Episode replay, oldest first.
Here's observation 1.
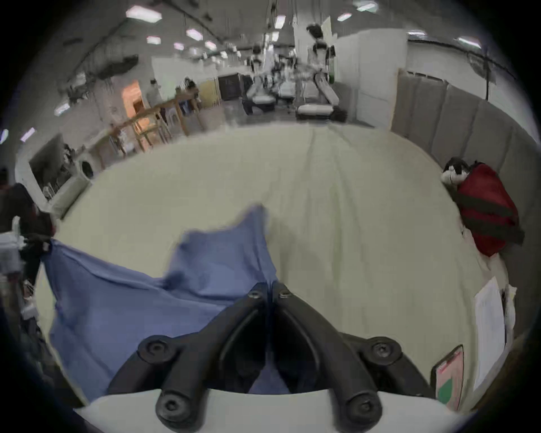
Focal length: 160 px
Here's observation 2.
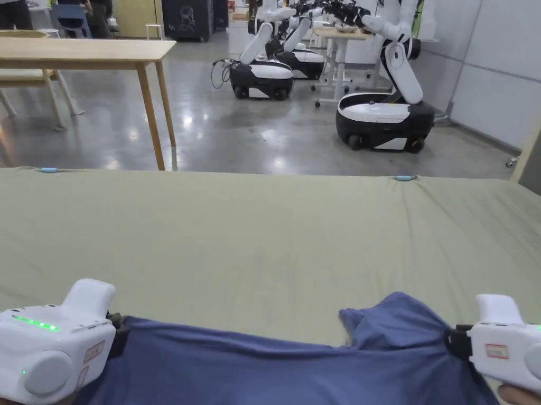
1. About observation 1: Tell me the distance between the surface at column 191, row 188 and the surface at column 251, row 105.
330.7 centimeters
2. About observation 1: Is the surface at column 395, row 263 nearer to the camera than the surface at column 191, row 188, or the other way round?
The surface at column 395, row 263
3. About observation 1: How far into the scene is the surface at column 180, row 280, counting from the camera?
17.2 centimeters
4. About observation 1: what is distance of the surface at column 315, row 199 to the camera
28.9 centimeters
